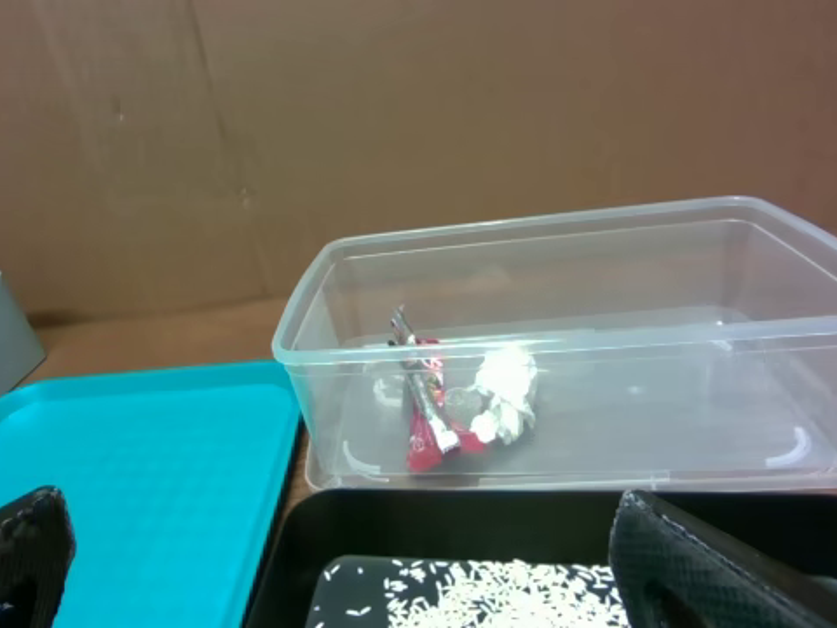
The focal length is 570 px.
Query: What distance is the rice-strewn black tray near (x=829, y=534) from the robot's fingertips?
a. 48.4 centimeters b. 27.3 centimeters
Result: b.
